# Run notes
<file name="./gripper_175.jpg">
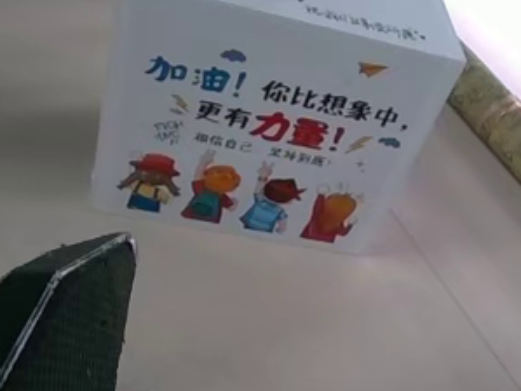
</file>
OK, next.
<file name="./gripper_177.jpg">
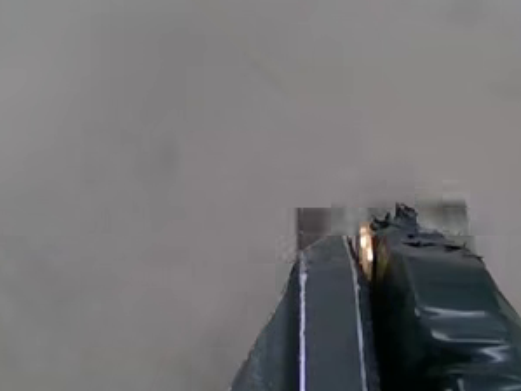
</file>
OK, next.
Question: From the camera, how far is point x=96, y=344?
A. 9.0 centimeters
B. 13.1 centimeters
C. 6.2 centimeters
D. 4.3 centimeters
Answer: B. 13.1 centimeters

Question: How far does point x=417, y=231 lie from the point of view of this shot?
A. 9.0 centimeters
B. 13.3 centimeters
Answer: A. 9.0 centimeters

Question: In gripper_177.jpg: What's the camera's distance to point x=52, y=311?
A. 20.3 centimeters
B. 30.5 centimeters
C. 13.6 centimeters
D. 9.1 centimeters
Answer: C. 13.6 centimeters

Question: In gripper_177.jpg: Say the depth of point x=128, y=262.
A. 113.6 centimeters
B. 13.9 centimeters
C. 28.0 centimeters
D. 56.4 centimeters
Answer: B. 13.9 centimeters

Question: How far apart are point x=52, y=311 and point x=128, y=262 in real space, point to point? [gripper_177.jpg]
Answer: 1.7 centimeters

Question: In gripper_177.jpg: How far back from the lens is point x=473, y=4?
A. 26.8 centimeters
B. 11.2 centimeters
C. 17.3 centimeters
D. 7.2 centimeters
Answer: C. 17.3 centimeters

